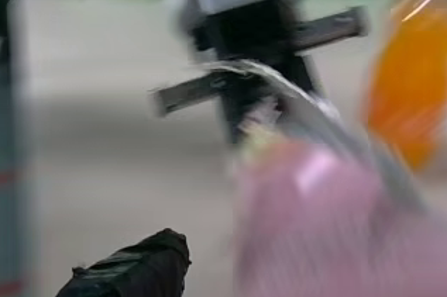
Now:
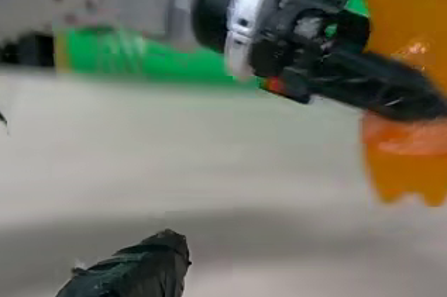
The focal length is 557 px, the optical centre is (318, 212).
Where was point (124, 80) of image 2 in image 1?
out of view
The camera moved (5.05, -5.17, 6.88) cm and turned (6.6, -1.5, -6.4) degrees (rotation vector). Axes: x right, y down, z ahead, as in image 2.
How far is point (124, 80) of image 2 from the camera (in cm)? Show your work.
Match in image 1: out of view, so can't triangulate
Depth by eye ~ 53.9 cm
